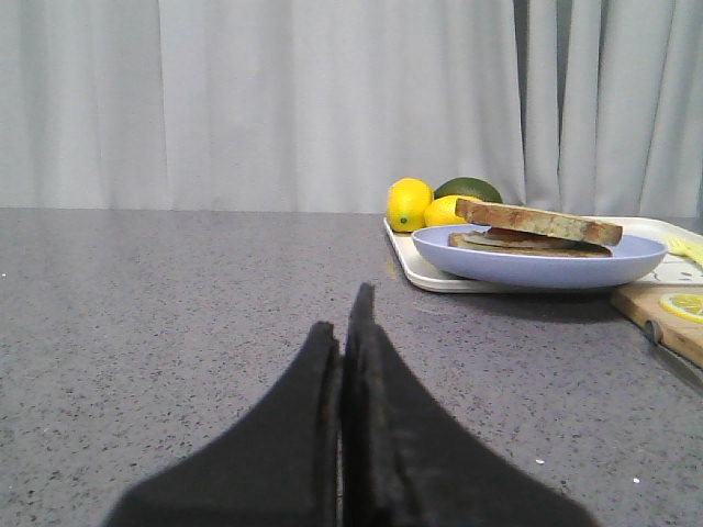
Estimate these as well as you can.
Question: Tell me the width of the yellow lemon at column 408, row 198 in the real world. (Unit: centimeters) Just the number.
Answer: 5.0

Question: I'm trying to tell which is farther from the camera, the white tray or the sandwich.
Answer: white tray

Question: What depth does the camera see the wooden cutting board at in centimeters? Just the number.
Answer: 43.3

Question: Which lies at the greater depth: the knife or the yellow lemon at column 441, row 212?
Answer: yellow lemon

